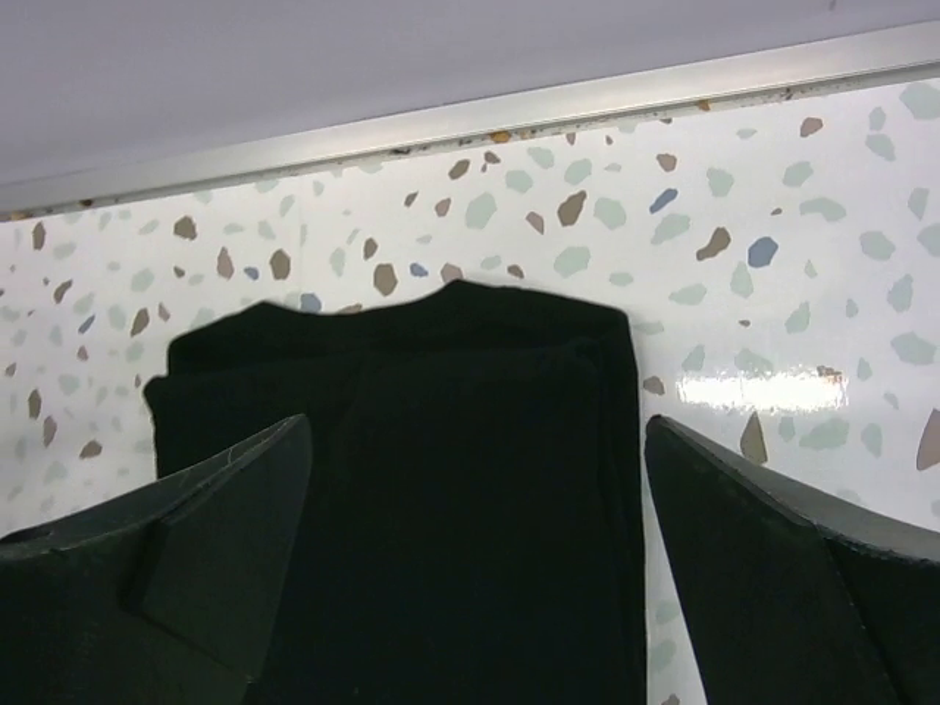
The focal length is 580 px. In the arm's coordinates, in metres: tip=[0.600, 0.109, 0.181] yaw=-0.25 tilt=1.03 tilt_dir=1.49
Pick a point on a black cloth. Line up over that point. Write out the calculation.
Black cloth: at (467, 561)
Going straight down, the gripper lands at: (559, 435)
Gap right in the image ≈ -0.049 m
Gap up in the image ≈ -0.064 m
Image right, in the arm's axes = (cos(yaw), sin(yaw)) = (cos(-0.25), sin(-0.25)) = (0.969, -0.247)
Image up, in the arm's axes = (-sin(yaw), cos(yaw)) = (0.247, 0.969)
Move = gap right · image right + gap up · image up = -0.049 · (0.969, -0.247) + (-0.064) · (0.247, 0.969) = (-0.063, -0.050) m
Target = tip + move = (0.600, 0.109) + (-0.063, -0.050) = (0.537, 0.059) m
Distance to move = √((-0.063)² + (-0.050)²) = 0.080 m
Lined up before moving (within 0.02 m)? 0.080 ≥ 0.02, so no
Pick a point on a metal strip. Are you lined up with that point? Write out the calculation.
Metal strip: at (896, 55)
Going straight down, the gripper lands at: (559, 435)
Gap right in the image ≈ 0.162 m
Gap up in the image ≈ 0.175 m
Image right, in the arm's axes = (cos(yaw), sin(yaw)) = (cos(-0.25), sin(-0.25)) = (0.969, -0.247)
Image up, in the arm's axes = (-sin(yaw), cos(yaw)) = (0.247, 0.969)
Move = gap right · image right + gap up · image up = 0.162 · (0.969, -0.247) + 0.175 · (0.247, 0.969) = (0.200, 0.130) m
Target = tip + move = (0.600, 0.109) + (0.200, 0.130) = (0.800, 0.239) m
Distance to move = √(0.200² + 0.130²) = 0.239 m
Lined up (within 0.02 m)? 0.239 ≥ 0.02, so no
